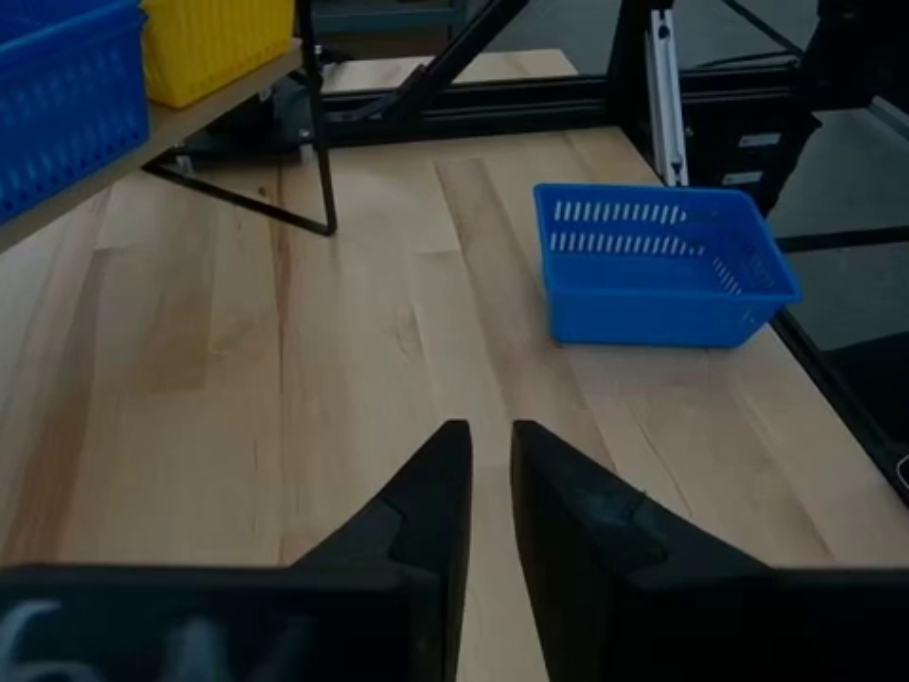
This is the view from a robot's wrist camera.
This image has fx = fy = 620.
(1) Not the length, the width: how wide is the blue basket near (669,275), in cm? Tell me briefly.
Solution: The width of the blue basket near (669,275) is 16.1 cm.
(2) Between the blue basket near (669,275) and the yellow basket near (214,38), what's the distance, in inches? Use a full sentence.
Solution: Measured point to point, the blue basket near (669,275) and the yellow basket near (214,38) are 13.2 in apart.
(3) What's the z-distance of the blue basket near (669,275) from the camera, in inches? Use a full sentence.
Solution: The range from the camera to the blue basket near (669,275) is 17.9 in.
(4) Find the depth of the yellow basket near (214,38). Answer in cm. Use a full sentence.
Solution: The yellow basket near (214,38) has a depth from the camera of 31.4 cm.
